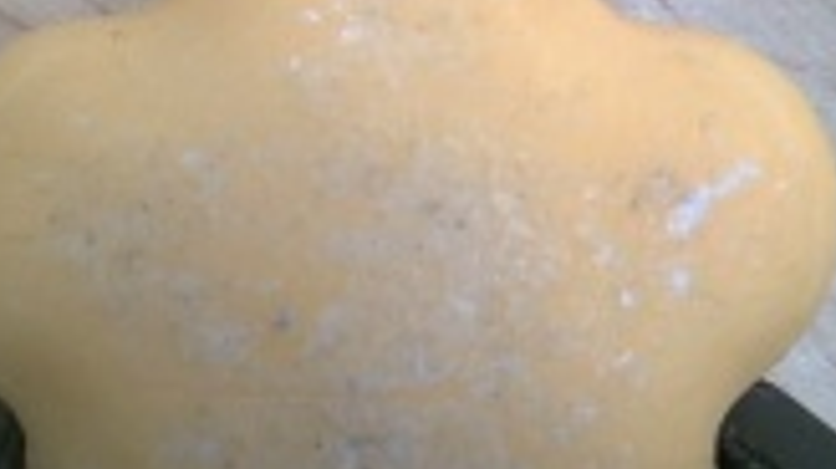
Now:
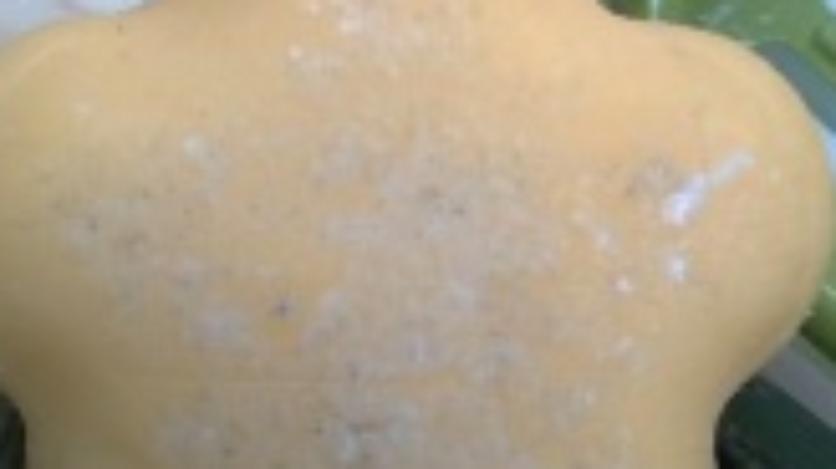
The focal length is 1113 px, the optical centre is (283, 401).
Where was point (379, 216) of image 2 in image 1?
moved
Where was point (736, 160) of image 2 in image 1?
moved
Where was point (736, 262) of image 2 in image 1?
moved
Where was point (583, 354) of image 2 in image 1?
moved
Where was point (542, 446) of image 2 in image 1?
moved
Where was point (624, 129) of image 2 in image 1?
moved
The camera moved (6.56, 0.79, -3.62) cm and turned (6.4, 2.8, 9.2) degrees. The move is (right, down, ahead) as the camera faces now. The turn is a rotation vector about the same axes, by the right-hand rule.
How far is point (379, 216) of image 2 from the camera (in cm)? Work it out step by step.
Match in image 1: it moved, so can't triangulate
Depth by eye ≈ 7.0 cm
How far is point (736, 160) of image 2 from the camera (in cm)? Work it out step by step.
Match in image 1: it moved, so can't triangulate
Depth by eye ≈ 7.2 cm
